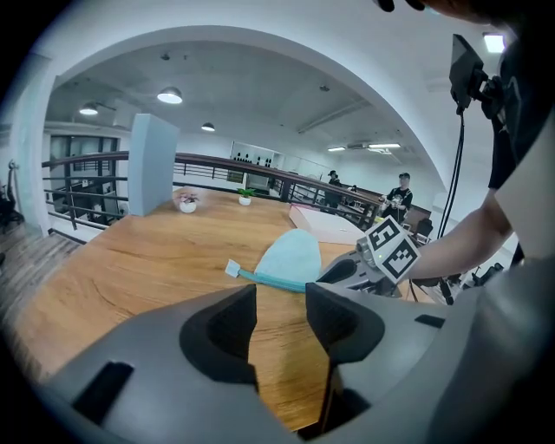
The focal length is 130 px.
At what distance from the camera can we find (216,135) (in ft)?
14.70

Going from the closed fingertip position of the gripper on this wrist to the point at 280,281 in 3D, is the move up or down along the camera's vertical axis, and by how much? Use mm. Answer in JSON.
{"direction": "down", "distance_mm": 64}

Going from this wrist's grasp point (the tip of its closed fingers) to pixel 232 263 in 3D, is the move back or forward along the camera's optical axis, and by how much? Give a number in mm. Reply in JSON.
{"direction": "forward", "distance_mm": 134}

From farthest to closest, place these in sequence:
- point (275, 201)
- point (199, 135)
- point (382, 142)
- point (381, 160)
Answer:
1. point (199, 135)
2. point (381, 160)
3. point (382, 142)
4. point (275, 201)

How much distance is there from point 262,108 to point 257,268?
5.29m

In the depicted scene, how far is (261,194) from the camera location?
3.392 feet

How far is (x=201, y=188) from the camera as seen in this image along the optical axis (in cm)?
79.3

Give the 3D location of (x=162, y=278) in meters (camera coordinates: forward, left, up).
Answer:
(0.177, 0.208, -0.105)

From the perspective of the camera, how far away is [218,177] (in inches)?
203.39

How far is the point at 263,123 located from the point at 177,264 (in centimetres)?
580.9

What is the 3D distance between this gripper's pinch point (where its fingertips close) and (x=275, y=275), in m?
0.16

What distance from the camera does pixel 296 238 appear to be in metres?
0.34

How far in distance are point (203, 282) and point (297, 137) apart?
20.384 feet

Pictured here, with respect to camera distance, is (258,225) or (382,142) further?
(382,142)

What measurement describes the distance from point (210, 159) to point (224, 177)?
500.9cm

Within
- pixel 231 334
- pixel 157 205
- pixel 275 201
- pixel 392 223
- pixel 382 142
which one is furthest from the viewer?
pixel 382 142

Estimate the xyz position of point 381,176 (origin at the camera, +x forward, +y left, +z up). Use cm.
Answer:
(388.4, -371.7, 159.9)

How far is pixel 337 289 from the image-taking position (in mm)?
75

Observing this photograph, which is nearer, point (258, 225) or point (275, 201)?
point (258, 225)

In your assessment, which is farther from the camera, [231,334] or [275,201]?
[275,201]

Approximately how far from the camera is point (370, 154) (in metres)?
4.17

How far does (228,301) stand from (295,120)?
5.57 meters

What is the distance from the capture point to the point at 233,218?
0.49 meters

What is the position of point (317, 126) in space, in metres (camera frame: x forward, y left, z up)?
(3.977, -1.410, 3.385)

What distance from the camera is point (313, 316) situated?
0.261 feet

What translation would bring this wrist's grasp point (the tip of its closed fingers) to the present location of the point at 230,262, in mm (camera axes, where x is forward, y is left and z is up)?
(135, 104, -30)

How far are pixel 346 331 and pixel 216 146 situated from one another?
620.1 cm
